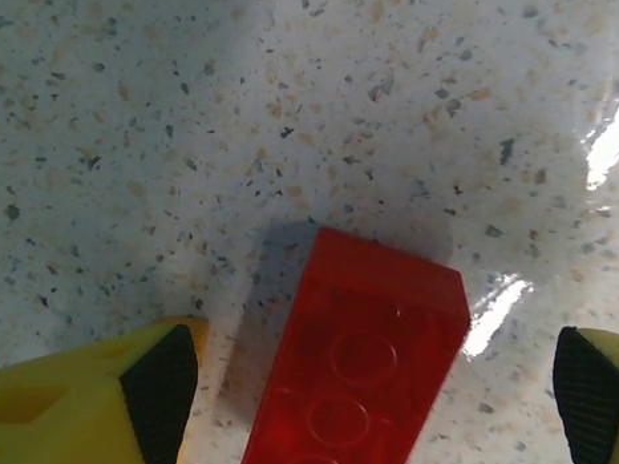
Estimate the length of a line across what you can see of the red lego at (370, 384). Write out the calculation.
Actual span ≈ 3.1 cm
Opposite edges: (277, 353), (430, 405)
Span in the image = √((430 − 277)² + (405 − 353)²) = 162 px
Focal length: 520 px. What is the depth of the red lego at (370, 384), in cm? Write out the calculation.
Distance from the camera = focal length × actual span / span in the image = 520 × 3.1 / 162 = 10.0 cm
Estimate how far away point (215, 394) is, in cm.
12.8
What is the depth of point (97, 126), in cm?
10.9
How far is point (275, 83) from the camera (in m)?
0.104
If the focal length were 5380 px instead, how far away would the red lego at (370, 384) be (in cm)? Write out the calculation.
Distance from the camera = focal length × actual span / span in the image = 5380 × 3.1 / 162 = 103.0 cm
